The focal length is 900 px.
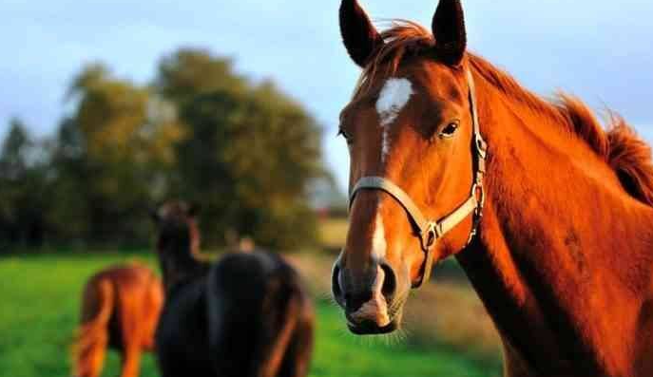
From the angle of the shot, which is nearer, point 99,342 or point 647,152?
point 647,152

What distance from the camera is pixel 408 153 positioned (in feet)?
9.96

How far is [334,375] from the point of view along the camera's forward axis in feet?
50.9

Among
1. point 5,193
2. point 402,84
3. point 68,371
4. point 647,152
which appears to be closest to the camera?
point 402,84

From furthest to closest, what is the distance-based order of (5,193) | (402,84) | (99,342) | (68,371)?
1. (5,193)
2. (68,371)
3. (99,342)
4. (402,84)

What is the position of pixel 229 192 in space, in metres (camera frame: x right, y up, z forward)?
(-6.07, -0.24, 56.42)

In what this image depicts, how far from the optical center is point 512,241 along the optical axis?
3.33 m

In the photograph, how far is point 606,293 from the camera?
11.2 ft

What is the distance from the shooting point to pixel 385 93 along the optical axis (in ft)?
10.2

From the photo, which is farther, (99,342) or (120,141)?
(120,141)

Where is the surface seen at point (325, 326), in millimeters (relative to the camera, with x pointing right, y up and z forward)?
(-25, -3712, 24285)

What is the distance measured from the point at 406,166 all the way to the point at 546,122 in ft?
2.77

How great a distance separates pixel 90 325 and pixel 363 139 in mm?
10869

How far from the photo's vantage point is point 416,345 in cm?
1951

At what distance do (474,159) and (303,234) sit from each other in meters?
52.8

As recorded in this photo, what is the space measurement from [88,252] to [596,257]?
2332 inches

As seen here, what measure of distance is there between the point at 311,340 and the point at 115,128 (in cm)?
5811

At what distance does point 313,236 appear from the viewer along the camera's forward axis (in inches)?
2205

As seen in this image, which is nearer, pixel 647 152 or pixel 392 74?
pixel 392 74

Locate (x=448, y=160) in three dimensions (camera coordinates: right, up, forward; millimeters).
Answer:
(418, 95, 3093)

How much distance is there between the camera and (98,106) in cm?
6641

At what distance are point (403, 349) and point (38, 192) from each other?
47.0 meters

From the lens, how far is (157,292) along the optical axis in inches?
565
